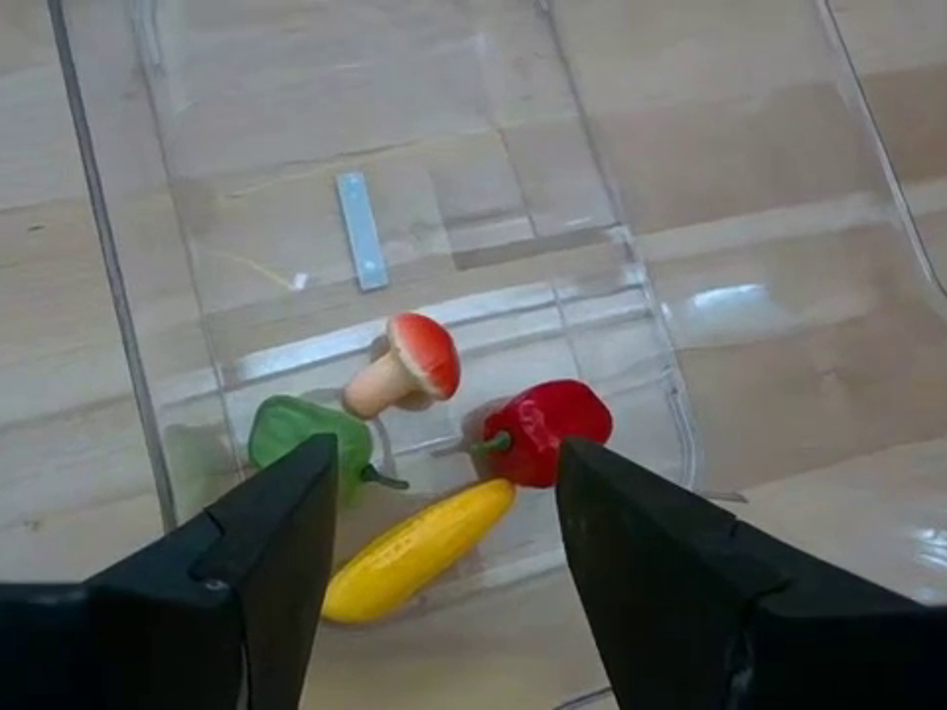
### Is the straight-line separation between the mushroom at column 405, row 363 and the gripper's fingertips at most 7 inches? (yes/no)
Yes.

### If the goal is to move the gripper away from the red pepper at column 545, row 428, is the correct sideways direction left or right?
Left.

